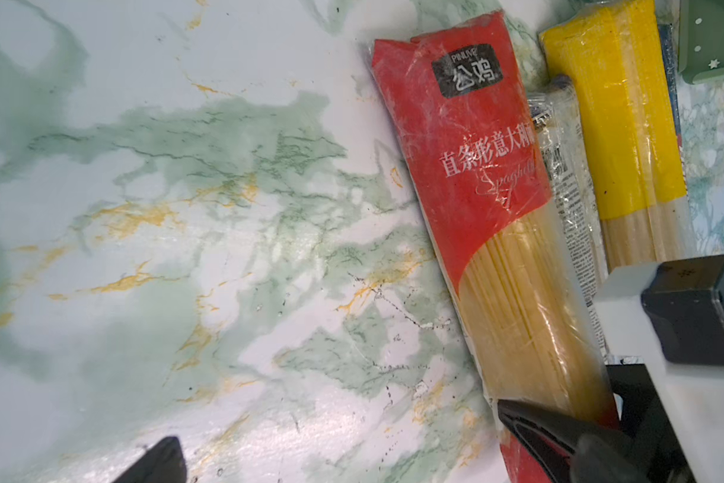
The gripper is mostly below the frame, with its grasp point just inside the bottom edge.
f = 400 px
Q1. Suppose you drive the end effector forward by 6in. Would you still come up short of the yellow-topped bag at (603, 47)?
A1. yep

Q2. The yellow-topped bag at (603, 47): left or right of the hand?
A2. right

